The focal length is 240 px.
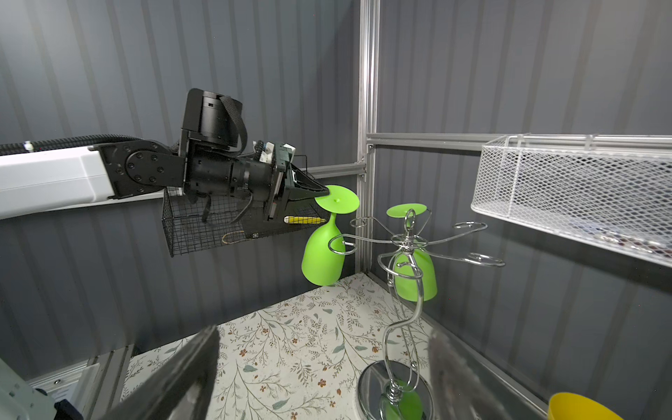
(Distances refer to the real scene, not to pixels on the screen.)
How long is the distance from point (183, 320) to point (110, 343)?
0.523 ft

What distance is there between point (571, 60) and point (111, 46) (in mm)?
825

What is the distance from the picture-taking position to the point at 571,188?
317mm

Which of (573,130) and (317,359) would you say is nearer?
(573,130)

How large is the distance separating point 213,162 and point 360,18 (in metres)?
0.674

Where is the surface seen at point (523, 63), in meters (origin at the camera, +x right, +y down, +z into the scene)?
(0.361, -0.238, 0.425)

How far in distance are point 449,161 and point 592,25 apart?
28.8 cm

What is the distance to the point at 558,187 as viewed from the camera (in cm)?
32.5

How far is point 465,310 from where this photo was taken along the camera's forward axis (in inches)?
23.62

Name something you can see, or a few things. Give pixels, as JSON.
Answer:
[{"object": "green wine glass", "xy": [323, 254]}, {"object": "chrome wine glass rack", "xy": [407, 247]}]

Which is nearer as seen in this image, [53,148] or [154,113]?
[53,148]

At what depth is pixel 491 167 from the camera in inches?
15.13

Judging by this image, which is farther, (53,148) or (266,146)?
(266,146)

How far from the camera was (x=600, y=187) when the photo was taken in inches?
11.72

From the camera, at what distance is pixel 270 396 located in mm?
479

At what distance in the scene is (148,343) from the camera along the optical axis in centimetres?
63.2

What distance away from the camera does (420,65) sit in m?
0.611

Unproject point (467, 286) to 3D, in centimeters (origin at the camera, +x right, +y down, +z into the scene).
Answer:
(35.8, 19.1, 58.6)
